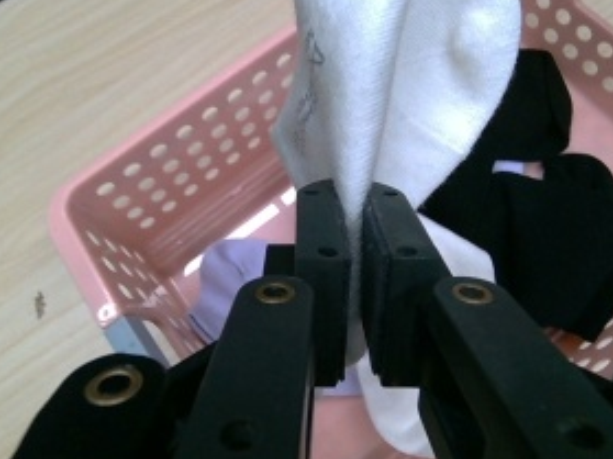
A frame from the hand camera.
black sock pixel - <552, 222>
the pink perforated basket @ <179, 183> depth estimate - 25.9 centimeters.
